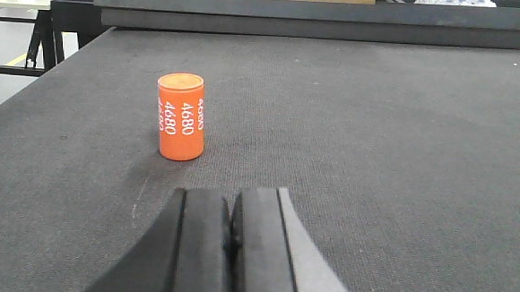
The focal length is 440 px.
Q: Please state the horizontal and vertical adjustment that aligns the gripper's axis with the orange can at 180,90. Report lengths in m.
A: 0.037 to the left, then 0.083 down
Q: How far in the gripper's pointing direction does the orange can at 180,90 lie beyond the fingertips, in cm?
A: 29.2
